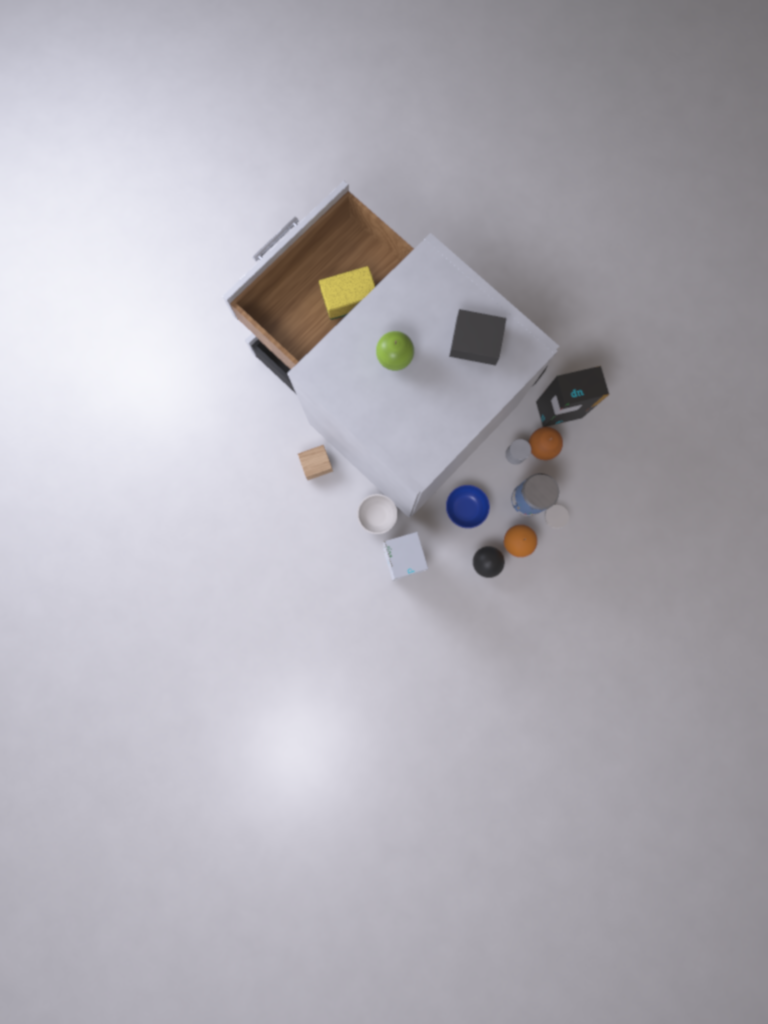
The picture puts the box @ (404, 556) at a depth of 107 cm.
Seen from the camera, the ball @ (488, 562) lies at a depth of 121 cm.
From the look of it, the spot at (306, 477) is 126 cm from the camera.
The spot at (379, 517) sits 128 cm from the camera.
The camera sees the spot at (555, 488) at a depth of 118 cm.
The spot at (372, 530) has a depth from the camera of 126 cm.
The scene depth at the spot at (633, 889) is 119 cm.
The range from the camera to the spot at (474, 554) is 124 cm.
